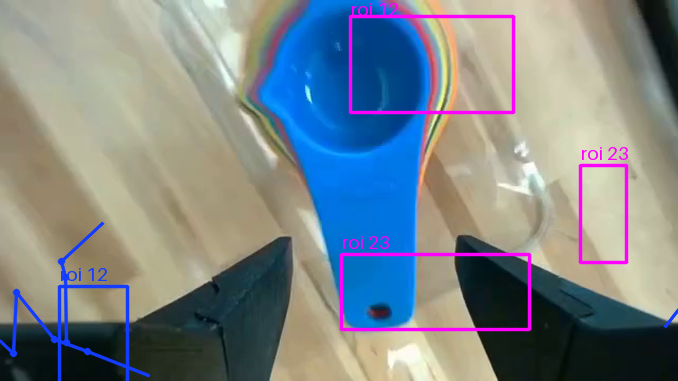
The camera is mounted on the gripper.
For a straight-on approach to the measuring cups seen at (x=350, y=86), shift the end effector 0.9 centimeters to the left and 4.8 centimeters up.
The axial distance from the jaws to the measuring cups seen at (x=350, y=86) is 2.5 centimeters.
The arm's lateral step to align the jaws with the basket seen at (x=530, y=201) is 9.7 centimeters to the right.
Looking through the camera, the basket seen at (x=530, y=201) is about 19.8 centimeters away.
